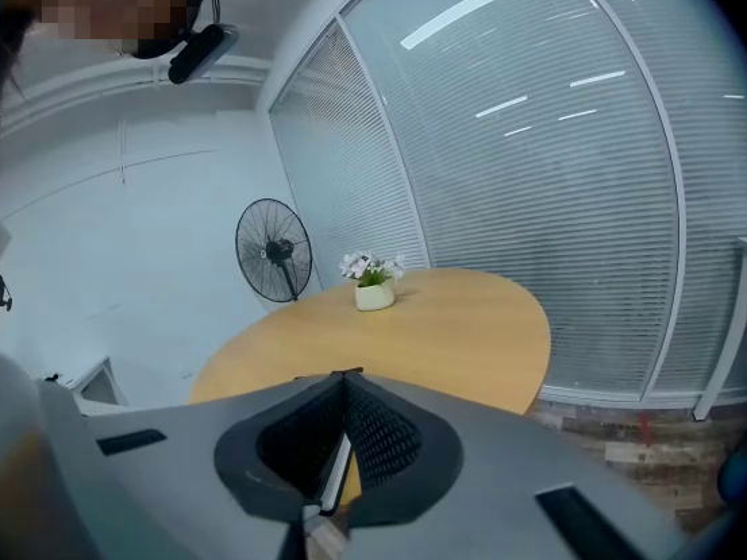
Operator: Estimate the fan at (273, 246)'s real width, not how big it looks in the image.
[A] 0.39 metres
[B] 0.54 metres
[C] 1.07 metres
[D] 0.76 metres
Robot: [B] 0.54 metres
